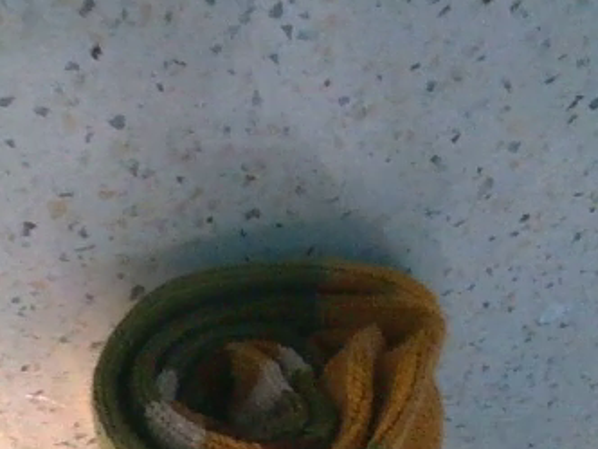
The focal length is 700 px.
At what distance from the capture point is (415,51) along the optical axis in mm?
136

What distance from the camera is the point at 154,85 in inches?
4.72

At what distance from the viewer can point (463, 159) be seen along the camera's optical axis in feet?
0.51

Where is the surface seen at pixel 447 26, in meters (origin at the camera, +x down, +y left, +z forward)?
(-0.035, -0.026, 0.136)

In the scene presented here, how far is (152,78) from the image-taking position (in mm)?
119

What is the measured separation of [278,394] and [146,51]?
65 mm

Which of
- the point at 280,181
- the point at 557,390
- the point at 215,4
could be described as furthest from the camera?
the point at 557,390

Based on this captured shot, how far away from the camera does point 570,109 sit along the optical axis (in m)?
0.16

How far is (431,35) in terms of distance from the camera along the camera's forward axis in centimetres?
13.6

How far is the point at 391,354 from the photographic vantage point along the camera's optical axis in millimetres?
142

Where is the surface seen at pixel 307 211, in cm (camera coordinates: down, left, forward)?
(-0.2, -0.1, 14.8)

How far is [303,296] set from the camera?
149 millimetres

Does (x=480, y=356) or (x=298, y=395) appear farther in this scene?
(x=480, y=356)

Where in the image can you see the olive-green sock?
(249, 444)

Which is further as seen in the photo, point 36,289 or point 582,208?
point 582,208

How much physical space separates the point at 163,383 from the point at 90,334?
29 mm

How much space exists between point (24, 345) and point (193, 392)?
0.04 m

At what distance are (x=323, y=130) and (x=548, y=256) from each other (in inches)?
3.10
